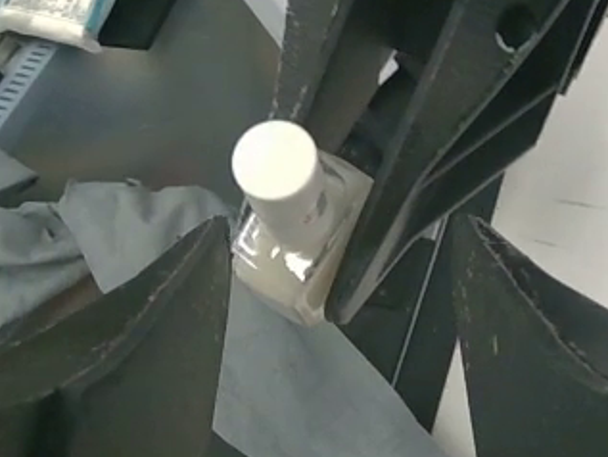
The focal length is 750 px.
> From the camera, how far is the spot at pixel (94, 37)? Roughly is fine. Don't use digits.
Seven hundred fifty-eight millimetres
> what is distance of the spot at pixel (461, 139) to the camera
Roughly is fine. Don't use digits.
One hundred seventy millimetres
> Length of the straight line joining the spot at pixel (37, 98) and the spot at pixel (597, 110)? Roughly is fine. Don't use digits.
Five hundred fifty millimetres
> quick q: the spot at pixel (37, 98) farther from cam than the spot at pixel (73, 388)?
Yep
